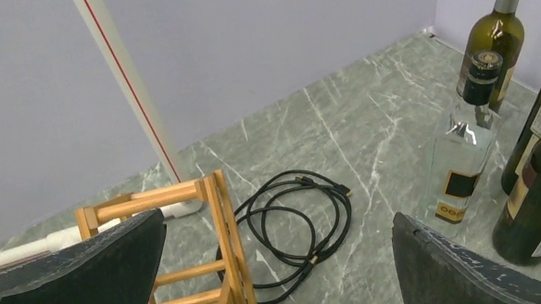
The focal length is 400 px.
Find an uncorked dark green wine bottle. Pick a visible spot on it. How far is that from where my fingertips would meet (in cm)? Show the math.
Where the fingertips would meet: pixel (277, 221), depth ~ 14.9 cm
Uncorked dark green wine bottle: pixel (497, 30), depth ~ 55.2 cm
Ahead = object depth - fingertip depth = 55.2 - 14.9 = 40.3 cm
Right of the fingertips ~ 29.1 cm
Down from the fingertips ~ -21.8 cm
Distance = sqrt(ahead**2 + right**2 + down**2) = sqrt(40.3**2 + 29.1**2 + (-21.8)**2) = 54.3 cm
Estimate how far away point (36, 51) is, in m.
0.533
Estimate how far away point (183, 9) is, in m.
0.606
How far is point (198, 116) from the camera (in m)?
0.736
